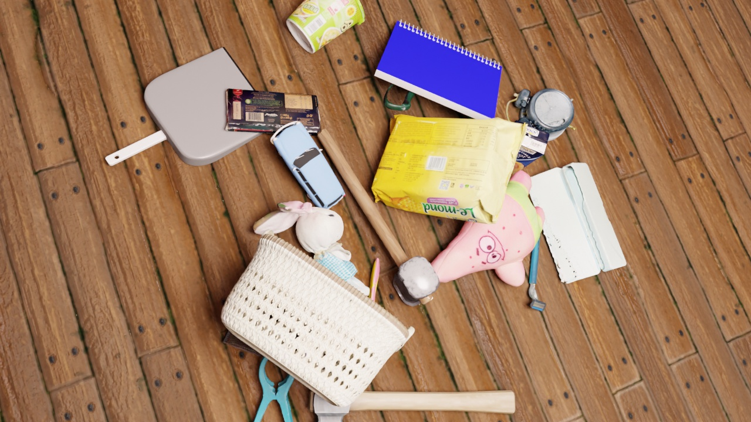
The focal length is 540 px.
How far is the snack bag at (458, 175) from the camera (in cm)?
83.7
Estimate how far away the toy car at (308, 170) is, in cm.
85.6
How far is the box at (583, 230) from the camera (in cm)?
94.4
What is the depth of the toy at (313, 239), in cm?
83.5
